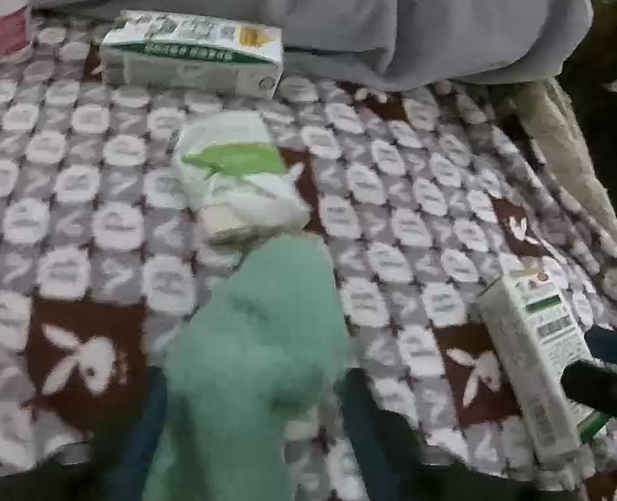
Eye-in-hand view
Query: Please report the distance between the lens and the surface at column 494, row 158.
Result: About 32.0 centimeters from the camera.
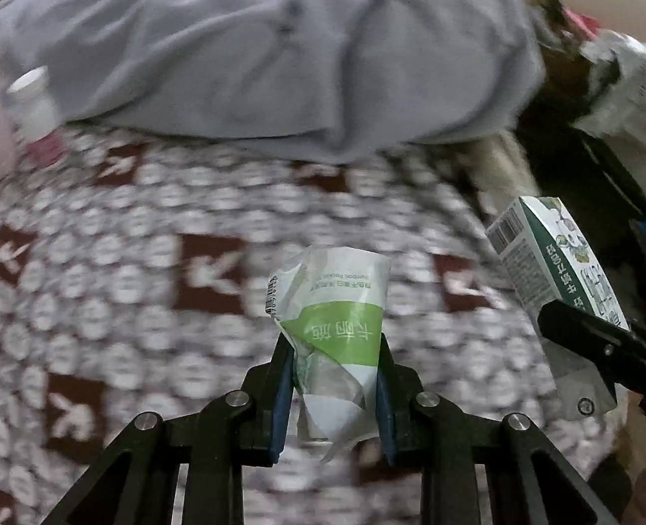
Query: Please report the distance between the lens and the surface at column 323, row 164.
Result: About 26.1 centimeters from the camera.
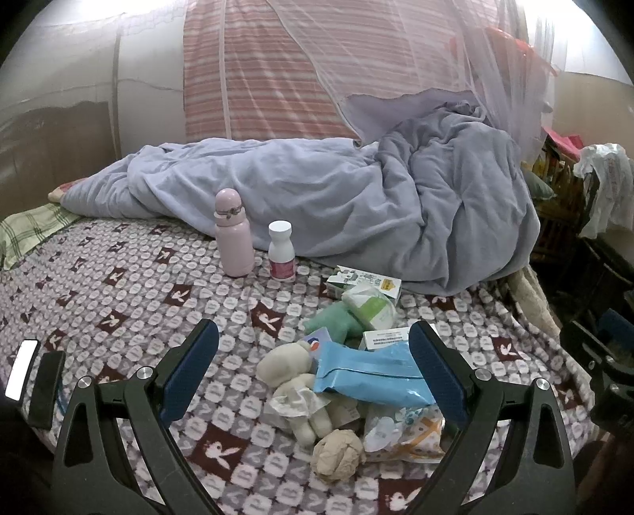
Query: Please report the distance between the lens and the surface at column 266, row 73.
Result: About 112.9 centimeters from the camera.
